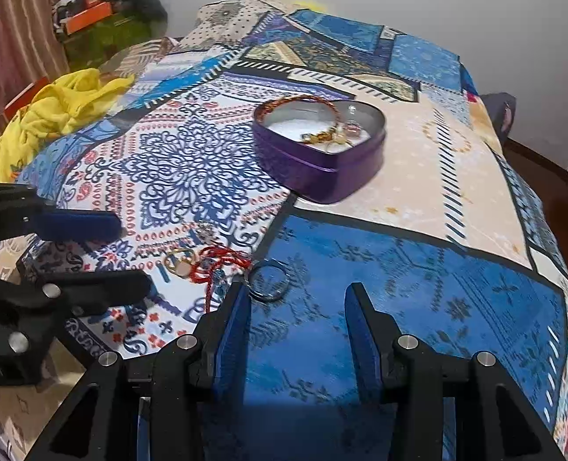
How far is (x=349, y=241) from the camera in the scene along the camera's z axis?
0.14 metres

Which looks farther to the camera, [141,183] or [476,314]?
[141,183]

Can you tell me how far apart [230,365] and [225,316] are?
0.060 feet

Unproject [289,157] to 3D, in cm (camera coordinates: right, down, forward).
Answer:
(0.3, -4.4, 15.9)

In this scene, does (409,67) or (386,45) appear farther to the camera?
(386,45)

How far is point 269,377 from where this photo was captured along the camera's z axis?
99 millimetres

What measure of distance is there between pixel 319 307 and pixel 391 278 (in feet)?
0.13

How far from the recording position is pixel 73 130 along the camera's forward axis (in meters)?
0.44

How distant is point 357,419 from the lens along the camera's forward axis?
83 mm

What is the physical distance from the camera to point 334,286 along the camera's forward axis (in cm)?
12.7

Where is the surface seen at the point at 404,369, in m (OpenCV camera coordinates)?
(0.035, 0.042, 0.068)

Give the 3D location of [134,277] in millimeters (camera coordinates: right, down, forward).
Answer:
(-65, 21, 103)

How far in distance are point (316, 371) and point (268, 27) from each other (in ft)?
2.12

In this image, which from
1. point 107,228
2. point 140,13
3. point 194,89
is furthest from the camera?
point 140,13

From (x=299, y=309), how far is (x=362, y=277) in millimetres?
35

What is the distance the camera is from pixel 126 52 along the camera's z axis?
0.86 metres

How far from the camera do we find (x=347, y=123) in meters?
0.19

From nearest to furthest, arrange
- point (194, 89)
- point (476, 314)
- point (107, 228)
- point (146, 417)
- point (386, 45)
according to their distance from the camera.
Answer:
point (146, 417), point (476, 314), point (107, 228), point (194, 89), point (386, 45)

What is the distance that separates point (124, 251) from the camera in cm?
13.9

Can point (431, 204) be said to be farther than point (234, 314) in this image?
Yes

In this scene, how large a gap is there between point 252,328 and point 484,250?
0.449 ft

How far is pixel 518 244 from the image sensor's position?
132mm

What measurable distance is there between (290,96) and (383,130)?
0.14 meters
